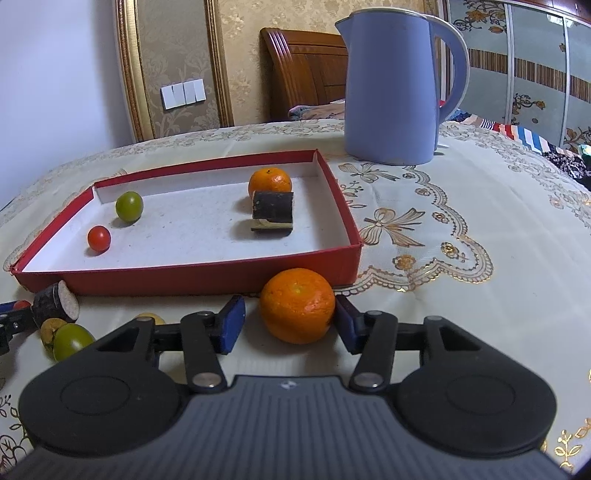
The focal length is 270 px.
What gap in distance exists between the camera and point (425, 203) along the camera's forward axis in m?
0.262

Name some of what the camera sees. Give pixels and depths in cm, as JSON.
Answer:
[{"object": "tray", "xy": [184, 276], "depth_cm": 16.7}]

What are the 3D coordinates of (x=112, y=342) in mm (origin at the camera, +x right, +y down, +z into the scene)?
(-57, 35, 70)

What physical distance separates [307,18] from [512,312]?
154.9 cm

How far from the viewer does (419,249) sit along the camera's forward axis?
205 millimetres

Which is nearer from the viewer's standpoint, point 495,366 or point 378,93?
point 495,366

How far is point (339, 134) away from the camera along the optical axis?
495 mm

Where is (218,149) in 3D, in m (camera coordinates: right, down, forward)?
(-0.128, -0.156, 0.475)

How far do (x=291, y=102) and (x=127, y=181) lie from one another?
970mm

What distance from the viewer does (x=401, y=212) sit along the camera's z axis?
0.253 metres

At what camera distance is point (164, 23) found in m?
0.710

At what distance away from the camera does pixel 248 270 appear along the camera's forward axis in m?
0.166

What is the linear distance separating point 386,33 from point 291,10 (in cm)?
116.0

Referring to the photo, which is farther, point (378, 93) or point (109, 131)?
point (109, 131)

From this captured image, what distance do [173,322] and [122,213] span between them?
0.168 meters

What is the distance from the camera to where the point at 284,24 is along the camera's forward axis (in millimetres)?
1062

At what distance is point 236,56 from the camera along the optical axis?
3.281 feet

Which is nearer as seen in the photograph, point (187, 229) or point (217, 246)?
point (217, 246)
